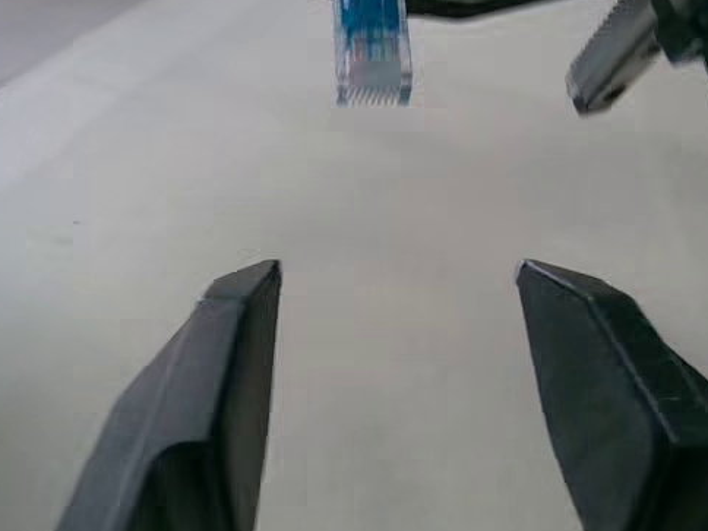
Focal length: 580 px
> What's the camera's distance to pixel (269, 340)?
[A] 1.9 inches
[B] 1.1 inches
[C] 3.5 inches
C
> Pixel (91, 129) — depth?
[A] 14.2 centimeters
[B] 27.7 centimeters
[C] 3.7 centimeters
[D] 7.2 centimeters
B
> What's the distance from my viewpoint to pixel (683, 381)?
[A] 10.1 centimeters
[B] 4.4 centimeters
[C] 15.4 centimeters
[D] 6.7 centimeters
D
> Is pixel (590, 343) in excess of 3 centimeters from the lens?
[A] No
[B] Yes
B
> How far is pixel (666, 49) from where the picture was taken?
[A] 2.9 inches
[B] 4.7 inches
B
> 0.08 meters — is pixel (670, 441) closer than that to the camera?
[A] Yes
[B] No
A
